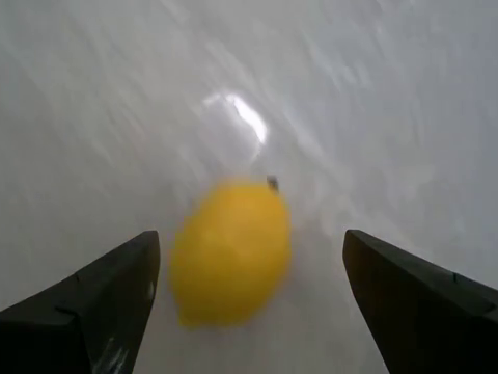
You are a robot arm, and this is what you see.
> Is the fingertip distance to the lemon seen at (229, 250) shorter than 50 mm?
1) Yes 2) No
1)
